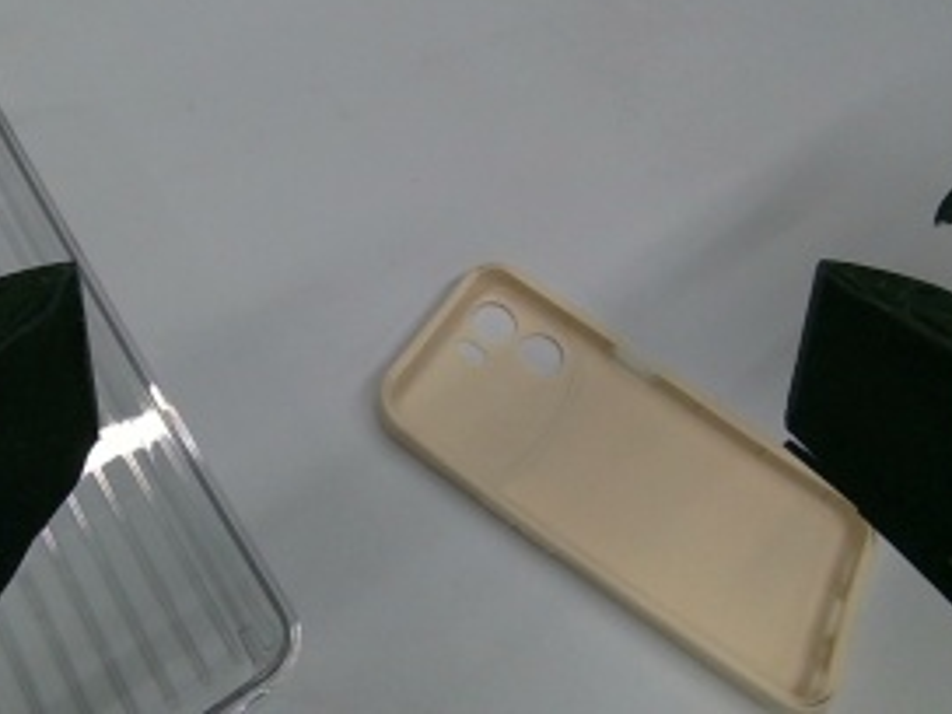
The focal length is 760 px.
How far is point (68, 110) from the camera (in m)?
0.306
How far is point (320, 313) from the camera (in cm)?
27.8
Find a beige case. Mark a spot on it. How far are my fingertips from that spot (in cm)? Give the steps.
Where the fingertips would meet: at (462, 307), depth ≈ 11.2 cm
Beige case: at (631, 488), depth ≈ 26.3 cm
Ahead = object depth - fingertip depth = 26.3 - 11.2 = 15.1 cm
Right of the fingertips ≈ 7.2 cm
Down from the fingertips ≈ 6.5 cm
Total distance = sqrt(ahead^2 + right^2 + down^2) = sqrt(15.1^2 + 7.2^2 + 6.5^2) = 17.9 cm
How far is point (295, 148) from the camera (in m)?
0.316
